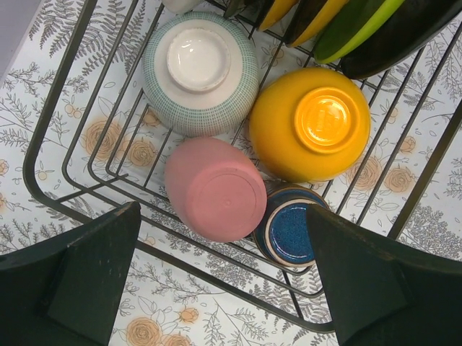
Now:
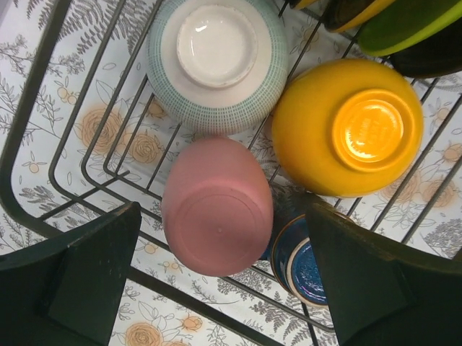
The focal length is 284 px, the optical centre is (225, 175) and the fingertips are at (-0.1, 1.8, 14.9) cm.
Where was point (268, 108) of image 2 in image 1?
[244, 110]
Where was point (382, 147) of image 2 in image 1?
[337, 132]
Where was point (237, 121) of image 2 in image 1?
[219, 120]
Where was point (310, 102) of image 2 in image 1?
[276, 101]
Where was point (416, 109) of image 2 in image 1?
[360, 102]
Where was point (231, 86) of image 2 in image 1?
[211, 89]
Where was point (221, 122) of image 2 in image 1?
[205, 122]
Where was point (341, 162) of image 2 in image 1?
[305, 147]
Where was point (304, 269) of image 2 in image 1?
[279, 233]
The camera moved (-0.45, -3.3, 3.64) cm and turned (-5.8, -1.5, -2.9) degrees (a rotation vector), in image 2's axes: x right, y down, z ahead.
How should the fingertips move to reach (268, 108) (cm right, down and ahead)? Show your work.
Match in image 1: (244, 110)
Lens distortion: small
Without the rotation = (244, 110) rotated by (5.8, 1.5, 2.9) degrees = (256, 80)
Disparity in y = 80 - 108 = -28 px
Pixels from centre = 80 - 175 = -95 px
Depth = (focal length * move down - pixels from centre * move ahead) / disparity = (284 * (-3.3) - (-95) * 3.64) / (-28) = (-937.2 - (-345.8)) / (-28) = -591.4 / (-28) = 21.1 cm
Right of the camera = (x - centre x) * depth / focal length = (268 - 225) * 21.1 / 284 = 3.2 cm
Down from the camera = (y - centre y) * depth / focal length = (108 - 175) * 21.1 / 284 = -5.0 cm
Offset = (right, down, depth) - fingertips = (3.2, -5.0, 21.1) - (-0.1, 1.8, 14.9) = (3.3, -6.8, 6.2) cm
If I closed now, would that point be between the fingertips? no
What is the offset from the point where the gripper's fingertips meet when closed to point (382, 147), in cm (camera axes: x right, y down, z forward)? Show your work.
Match in image 1: (337, 132)
Lens distortion: small
Without the rotation = (337, 132) rotated by (5.8, 1.5, 2.9) degrees = (351, 108)
Disparity in y = 108 - 147 = -39 px
Pixels from centre = 108 - 175 = -67 px
Depth = (focal length * move down - pixels from centre * move ahead) / disparity = (284 * (-3.3) - (-67) * 3.64) / (-39) = (-937.2 - (-243.88)) / (-39) = -693.32 / (-39) = 17.8 cm
Right of the camera ~ 10.0 cm
Down from the camera ~ -1.8 cm
Offset = (right, down, depth) - fingertips = (10.0, -1.8, 17.8) - (-0.1, 1.8, 14.9) = (10.1, -3.6, 2.9) cm
If I closed now, would that point be between the fingertips? no
